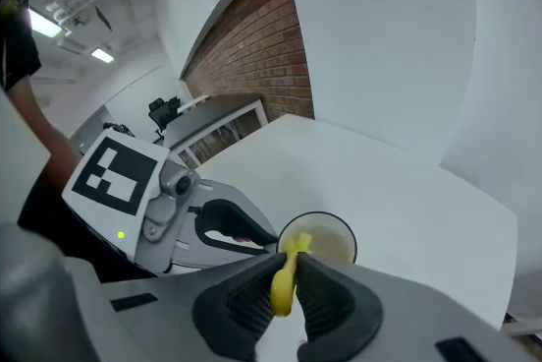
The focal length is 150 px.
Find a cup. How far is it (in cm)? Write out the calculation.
Pixel: (334, 242)
Edges: (284, 228), (355, 242)
Size in the image = √((355 − 284)² + (242 − 228)²) = 72 px
Actual size ≈ 7.1 cm
Distance from the camera = focal length × actual size ÷ size in the image = 150 × 7.1 ÷ 72 = 14.8 cm
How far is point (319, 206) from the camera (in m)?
0.273
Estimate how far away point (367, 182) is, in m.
0.283
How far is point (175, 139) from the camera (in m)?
0.855
